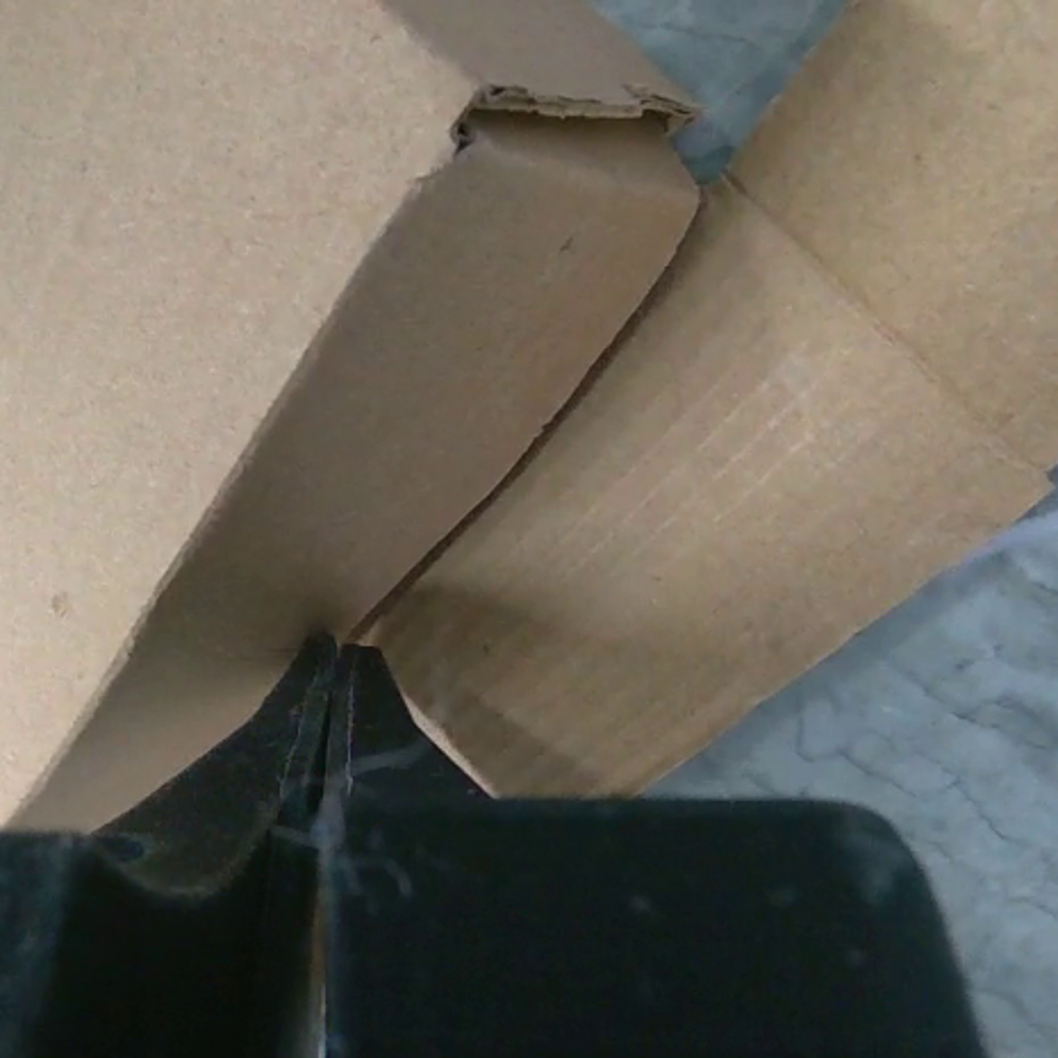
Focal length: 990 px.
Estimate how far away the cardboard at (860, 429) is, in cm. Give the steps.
Physical size ≈ 4.5 cm
Edges: (665, 281), (993, 531)
Apparent size = √((993 − 665)² + (531 − 281)²) = 412 px
Distance = focal length × physical size / apparent size = 990 × 4.5 / 412 = 10.8 cm
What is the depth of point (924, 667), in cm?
11.6
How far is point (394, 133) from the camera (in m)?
0.077
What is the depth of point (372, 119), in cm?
7.7
